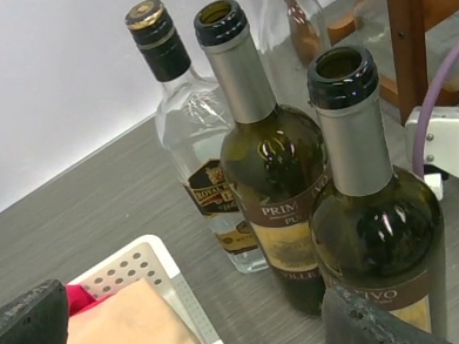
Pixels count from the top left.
(1) If this photo were mirrored side-to-side, on which side of centre would the black cap located at [342, 69] be: right or left?
Solution: left
(2) Starting from the middle of the photo, should the arm slide left or right to touch the black cap located at [342, 69]?
Solution: right
